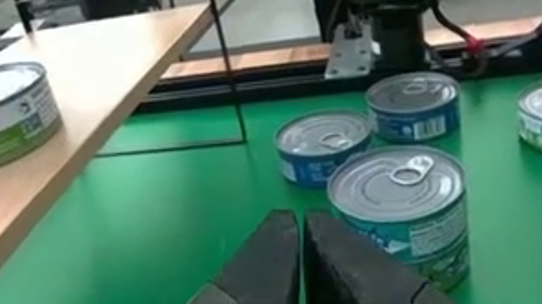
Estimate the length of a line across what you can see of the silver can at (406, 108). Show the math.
Actual span ≈ 7.7 cm
Edges: (370, 108), (457, 108)
Span in the image = 457 − 370 = 87 px
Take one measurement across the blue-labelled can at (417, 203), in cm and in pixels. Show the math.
Actual span ≈ 8.9 cm
Edges: (354, 158), (466, 238)
Span in the image = √((466 − 354)² + (238 − 158)²) = 138 px
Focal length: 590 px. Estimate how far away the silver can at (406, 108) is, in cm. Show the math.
Distance = focal length × actual span / span in the image = 590 × 7.7 / 87 = 52.2 cm
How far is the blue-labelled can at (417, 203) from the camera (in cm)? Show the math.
Distance = focal length × actual span / span in the image = 590 × 8.9 / 138 = 38.1 cm
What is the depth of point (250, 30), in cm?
338.8
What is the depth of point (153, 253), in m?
0.468
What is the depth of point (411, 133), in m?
0.530
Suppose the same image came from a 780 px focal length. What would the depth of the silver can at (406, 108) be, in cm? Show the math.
Distance = focal length × actual span / span in the image = 780 × 7.7 / 87 = 69.0 cm
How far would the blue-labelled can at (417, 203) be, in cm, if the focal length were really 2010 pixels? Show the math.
Distance = focal length × actual span / span in the image = 2010 × 8.9 / 138 = 129.6 cm
